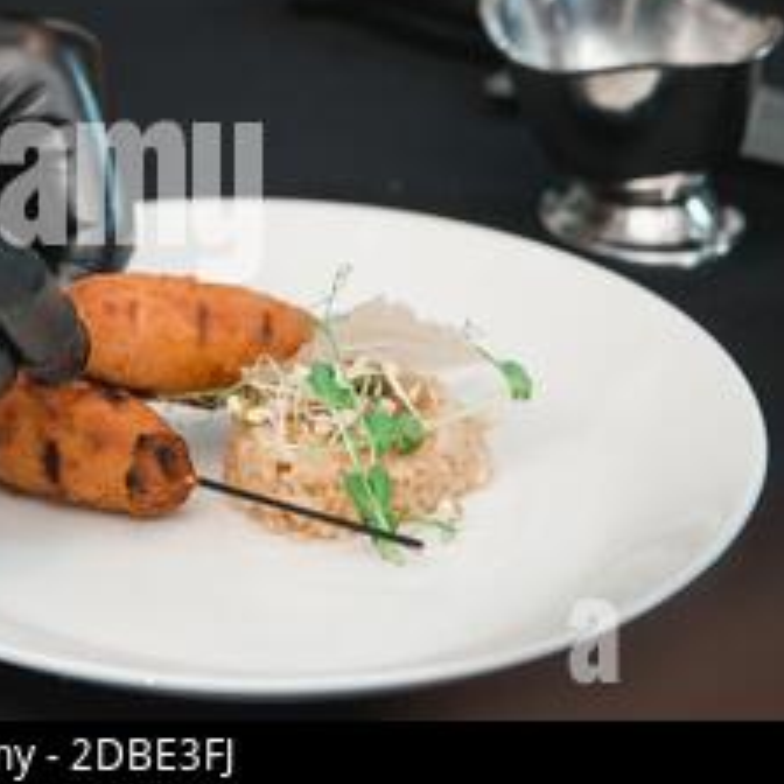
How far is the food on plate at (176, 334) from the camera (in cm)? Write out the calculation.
Endpoints: (83, 330), (316, 330)
Physical size ≈ 10.1 cm
Apparent size = 316 − 83 = 233 px
Focal length ≈ 2400 px
Depth = focal length × physical size ÷ apparent size = 2400 × 10.1 ÷ 233 = 104.0 cm
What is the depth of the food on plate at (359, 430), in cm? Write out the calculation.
Endpoints: (248, 372), (491, 475)
Physical size ≈ 10.9 cm
Apparent size = √((491 − 248)² + (475 − 372)²) = 264 px
Depth = focal length × physical size ÷ apparent size = 2400 × 10.9 ÷ 264 = 99.1 cm
